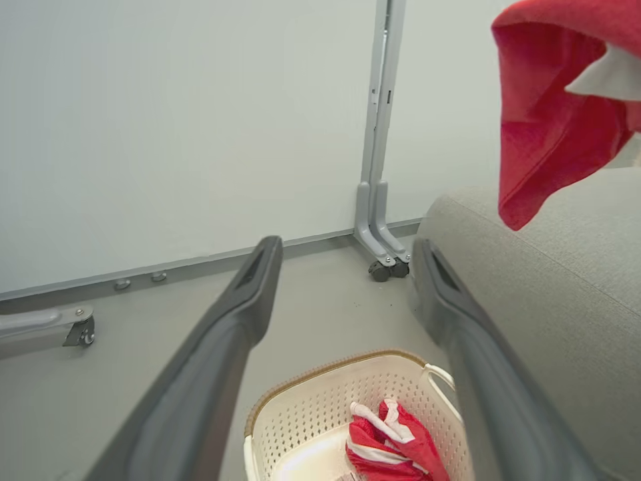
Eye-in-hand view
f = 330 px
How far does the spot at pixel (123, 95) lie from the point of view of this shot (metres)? The camera is 0.646 m from the spot at pixel (123, 95).
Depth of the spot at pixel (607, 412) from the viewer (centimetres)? Approximately 39.9 cm.
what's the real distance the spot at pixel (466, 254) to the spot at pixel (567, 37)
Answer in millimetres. Close to 501 mm.
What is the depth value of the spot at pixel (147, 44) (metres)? 0.621 m, roughly.
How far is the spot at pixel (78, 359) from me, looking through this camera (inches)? Estimated at 27.2 in.
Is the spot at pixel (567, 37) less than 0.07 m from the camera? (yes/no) No.
